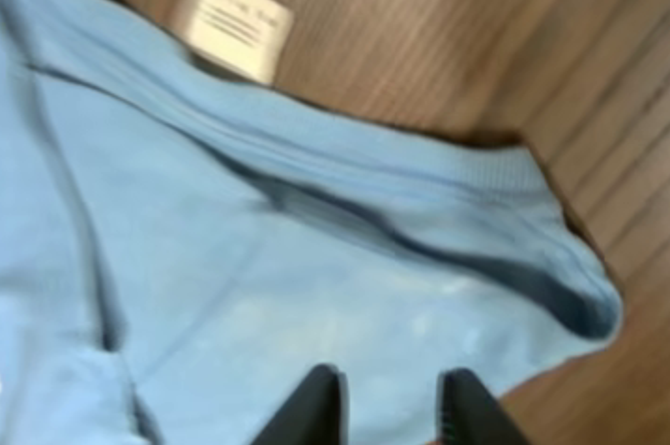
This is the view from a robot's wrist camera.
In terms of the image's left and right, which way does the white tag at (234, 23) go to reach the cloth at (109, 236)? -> left
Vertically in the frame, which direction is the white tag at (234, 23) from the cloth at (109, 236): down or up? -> up
